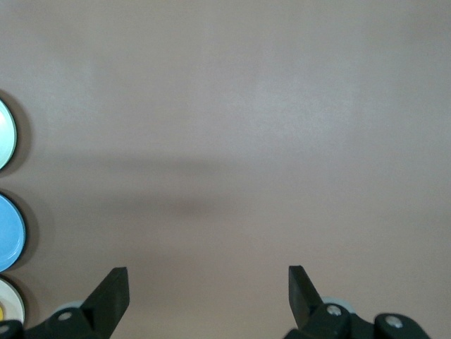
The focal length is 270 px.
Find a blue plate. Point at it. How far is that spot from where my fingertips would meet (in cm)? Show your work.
Where the fingertips would meet: at (209, 270), depth ≈ 16.4 cm
Blue plate: at (11, 222), depth ≈ 59.5 cm
Forward = object depth - fingertip depth = 59.5 - 16.4 = 43.1 cm
Right of the fingertips ≈ -46.5 cm
Down from the fingertips ≈ 5.4 cm
Distance = √(forward² + right² + down²) = √(43.1² + (-46.5)² + 5.4²) = 63.6 cm
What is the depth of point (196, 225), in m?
0.596
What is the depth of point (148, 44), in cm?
55.2
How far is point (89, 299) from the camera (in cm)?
11.6
